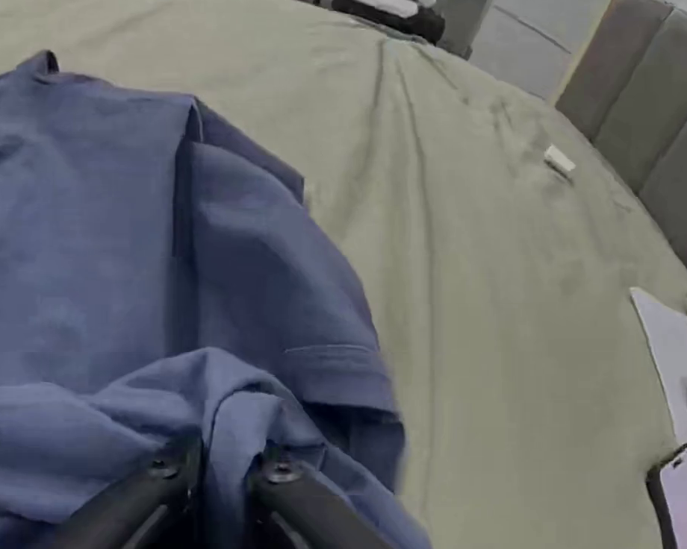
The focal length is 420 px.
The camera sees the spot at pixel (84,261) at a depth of 13.9cm.
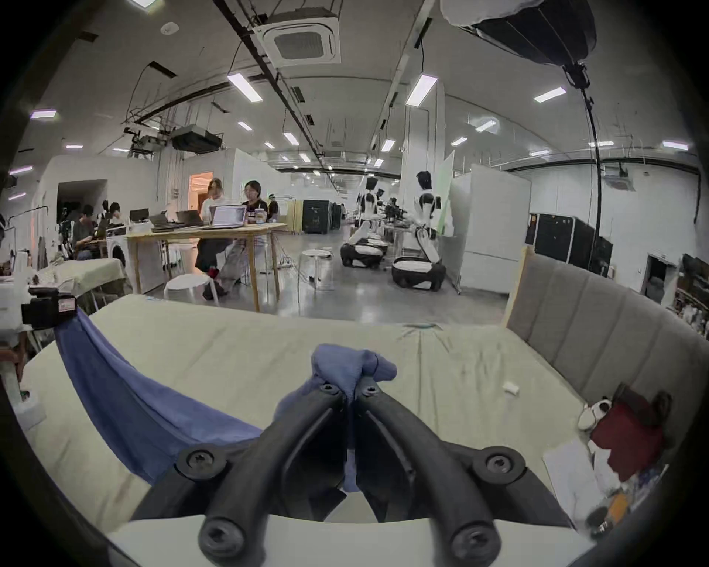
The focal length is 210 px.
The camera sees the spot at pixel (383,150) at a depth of 605.3cm.
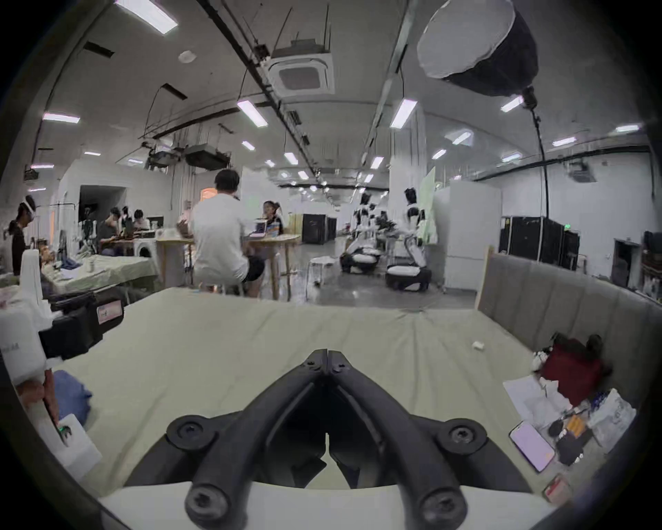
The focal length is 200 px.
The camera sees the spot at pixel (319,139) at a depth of 716.1cm.
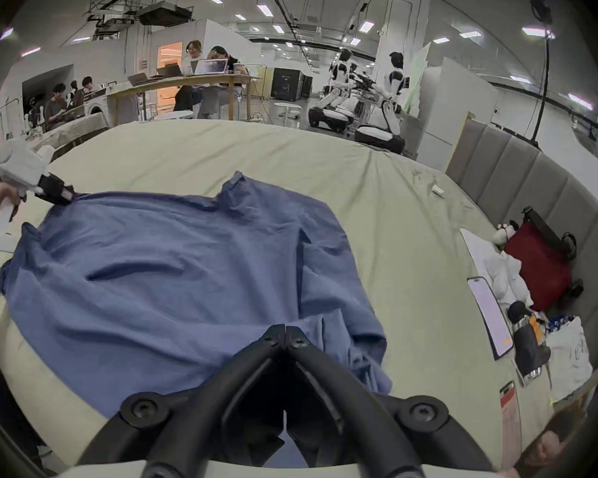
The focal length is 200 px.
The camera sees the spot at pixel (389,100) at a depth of 202.8cm.
